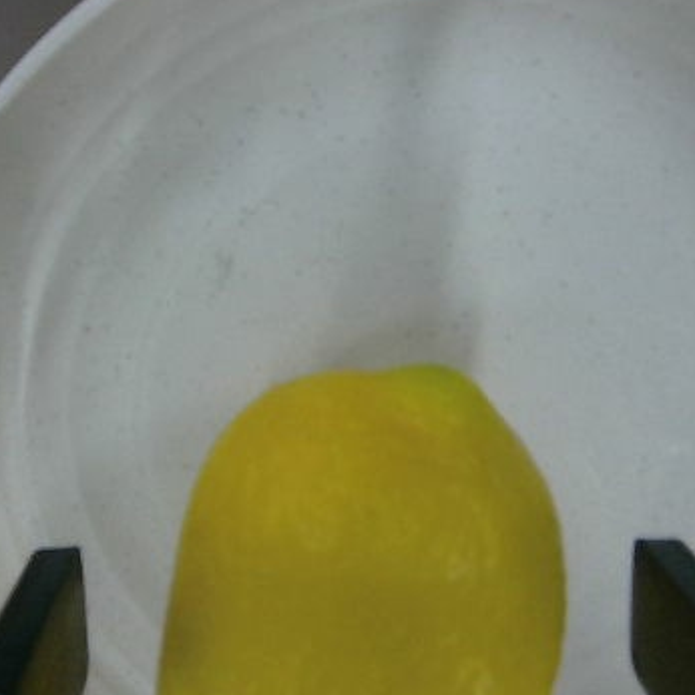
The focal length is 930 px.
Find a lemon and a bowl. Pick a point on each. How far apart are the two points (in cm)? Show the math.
Lemon: pixel (370, 563), depth ≈ 13.1 cm
Bowl: pixel (549, 129), depth ≈ 15.0 cm
Gap across the image ≈ 7.0 cm
Depth gap = 15.0 - 13.1 = 1.9 cm
Total distance = √(gap across the image² + depth gap²) = √(7.0² + 1.9²) = 7.3 cm
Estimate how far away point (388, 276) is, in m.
0.156
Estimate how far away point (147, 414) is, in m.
0.163
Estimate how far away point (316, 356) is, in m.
0.159
